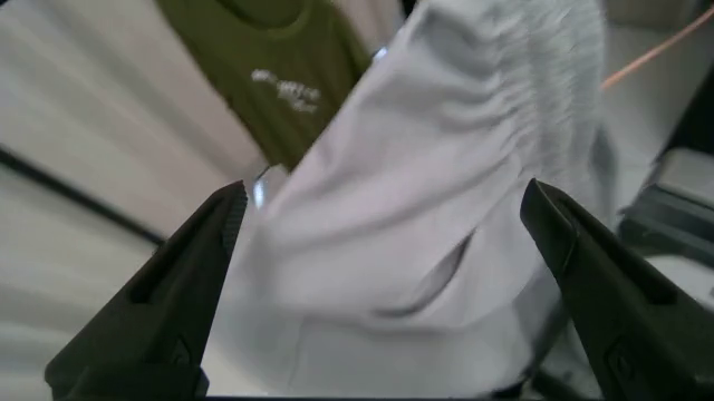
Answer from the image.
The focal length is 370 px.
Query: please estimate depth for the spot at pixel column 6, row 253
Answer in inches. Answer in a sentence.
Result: The spot at pixel column 6, row 253 has a depth from the camera of 42.5 in.
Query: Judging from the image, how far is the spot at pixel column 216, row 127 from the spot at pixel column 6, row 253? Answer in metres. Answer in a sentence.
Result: Measured point to point, the spot at pixel column 216, row 127 and the spot at pixel column 6, row 253 are 0.762 m apart.
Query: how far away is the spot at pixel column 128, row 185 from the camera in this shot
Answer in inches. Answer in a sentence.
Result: The depth of the spot at pixel column 128, row 185 is 50.2 in.
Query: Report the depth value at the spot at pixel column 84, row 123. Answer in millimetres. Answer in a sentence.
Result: From where the picture was taken, the spot at pixel column 84, row 123 is about 1072 mm away.
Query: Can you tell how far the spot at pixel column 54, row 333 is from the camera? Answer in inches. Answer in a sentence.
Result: The spot at pixel column 54, row 333 has a depth from the camera of 49.5 in.
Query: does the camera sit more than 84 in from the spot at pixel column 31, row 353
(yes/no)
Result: no
